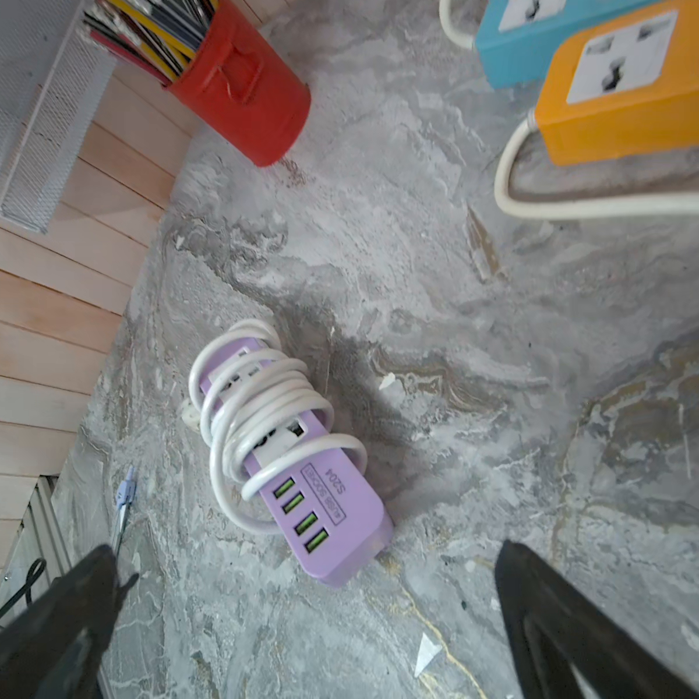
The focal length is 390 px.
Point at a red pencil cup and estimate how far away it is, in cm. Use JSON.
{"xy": [240, 88], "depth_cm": 34.7}
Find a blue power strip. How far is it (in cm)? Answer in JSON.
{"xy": [516, 52], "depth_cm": 21.9}
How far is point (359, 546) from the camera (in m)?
0.19
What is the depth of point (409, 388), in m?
0.23
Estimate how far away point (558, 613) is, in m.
0.07
